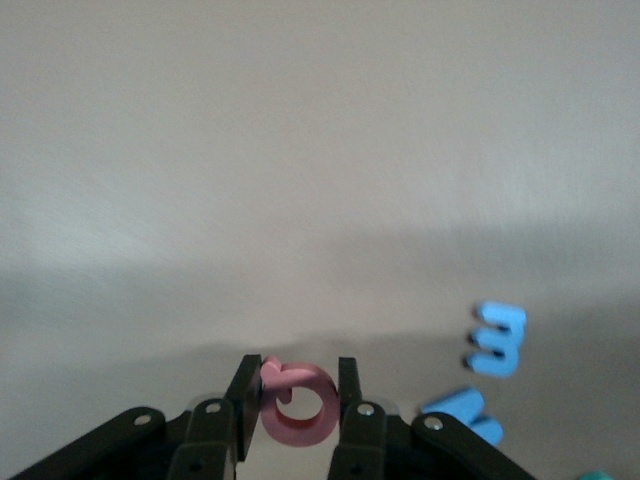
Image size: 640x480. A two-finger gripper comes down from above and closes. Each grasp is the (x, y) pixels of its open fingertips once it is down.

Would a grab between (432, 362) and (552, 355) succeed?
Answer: Yes

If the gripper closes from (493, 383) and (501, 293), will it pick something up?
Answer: Yes

